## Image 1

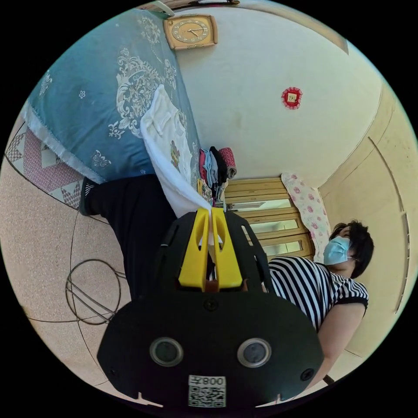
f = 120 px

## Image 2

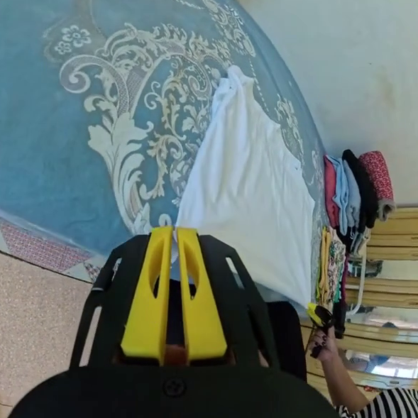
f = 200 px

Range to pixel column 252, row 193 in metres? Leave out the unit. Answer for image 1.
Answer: 2.13
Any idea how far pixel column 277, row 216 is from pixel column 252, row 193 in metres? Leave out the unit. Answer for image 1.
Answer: 0.62
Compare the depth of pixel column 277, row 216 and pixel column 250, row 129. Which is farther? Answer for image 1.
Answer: pixel column 277, row 216
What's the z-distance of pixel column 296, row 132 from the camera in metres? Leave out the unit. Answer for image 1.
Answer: 1.22
